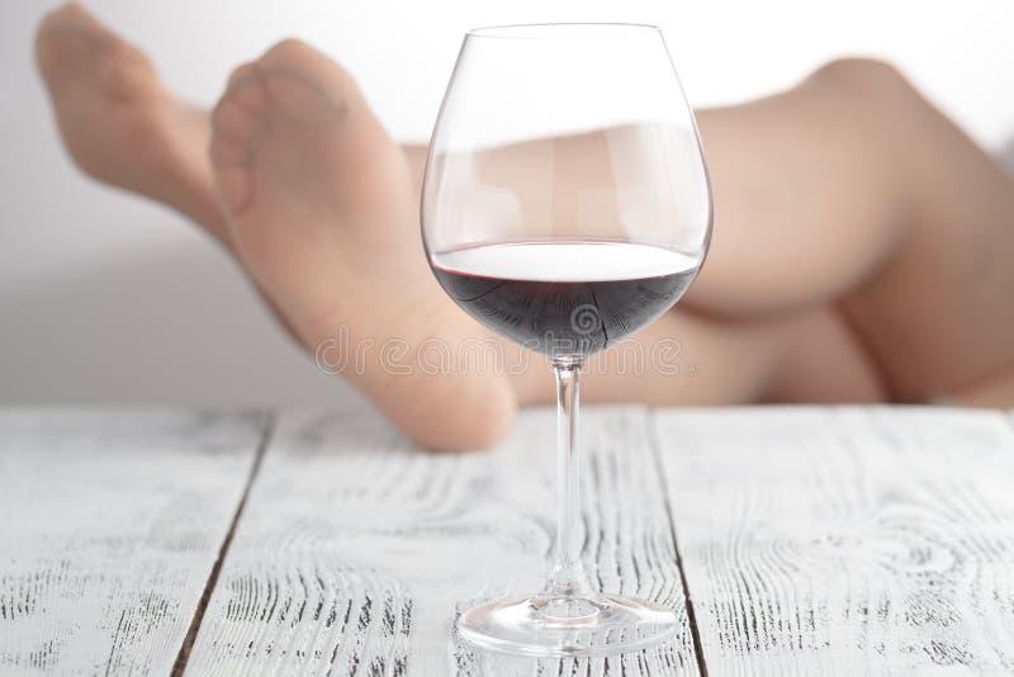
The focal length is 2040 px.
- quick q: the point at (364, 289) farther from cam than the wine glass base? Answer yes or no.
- Yes
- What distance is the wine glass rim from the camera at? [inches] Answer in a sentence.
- By my estimate, the wine glass rim is 28 inches from the camera.
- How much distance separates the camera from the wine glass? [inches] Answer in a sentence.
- From where the picture was taken, the wine glass is about 27 inches away.
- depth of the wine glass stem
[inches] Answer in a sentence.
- Relative to the camera, the wine glass stem sits at a depth of 29 inches.
